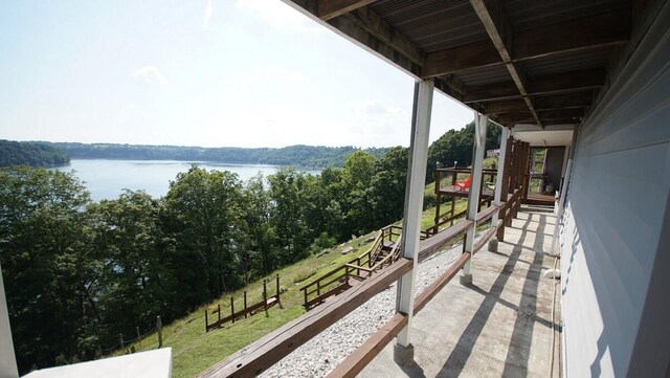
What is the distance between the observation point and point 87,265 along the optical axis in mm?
17188

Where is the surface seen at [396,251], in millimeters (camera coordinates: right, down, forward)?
(2224, 2281, 9797)

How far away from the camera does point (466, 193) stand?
29.9 feet

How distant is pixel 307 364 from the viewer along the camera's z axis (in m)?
4.02

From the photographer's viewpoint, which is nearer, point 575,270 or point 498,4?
point 498,4

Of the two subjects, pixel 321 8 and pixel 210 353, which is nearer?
pixel 321 8

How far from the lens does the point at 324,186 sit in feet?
131

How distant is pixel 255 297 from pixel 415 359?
1383 cm

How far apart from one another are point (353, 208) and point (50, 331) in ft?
95.4

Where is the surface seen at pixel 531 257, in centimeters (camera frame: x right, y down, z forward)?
(471, 163, 648)

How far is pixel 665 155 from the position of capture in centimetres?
90

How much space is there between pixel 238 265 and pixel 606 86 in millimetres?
28374

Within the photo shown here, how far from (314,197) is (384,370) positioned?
3249 cm

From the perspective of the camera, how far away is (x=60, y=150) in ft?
52.0

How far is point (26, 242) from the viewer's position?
606 inches

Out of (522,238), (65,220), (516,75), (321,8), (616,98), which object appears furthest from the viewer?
(65,220)

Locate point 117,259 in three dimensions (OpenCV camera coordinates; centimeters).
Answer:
(-1507, 487, 1872)

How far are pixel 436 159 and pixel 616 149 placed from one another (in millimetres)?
50163

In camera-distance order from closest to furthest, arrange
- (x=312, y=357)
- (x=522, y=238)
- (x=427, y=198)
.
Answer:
1. (x=312, y=357)
2. (x=522, y=238)
3. (x=427, y=198)

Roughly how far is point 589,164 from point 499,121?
320 centimetres

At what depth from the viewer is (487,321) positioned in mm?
4070

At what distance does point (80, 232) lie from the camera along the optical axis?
56.3 feet

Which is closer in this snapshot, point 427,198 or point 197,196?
point 197,196
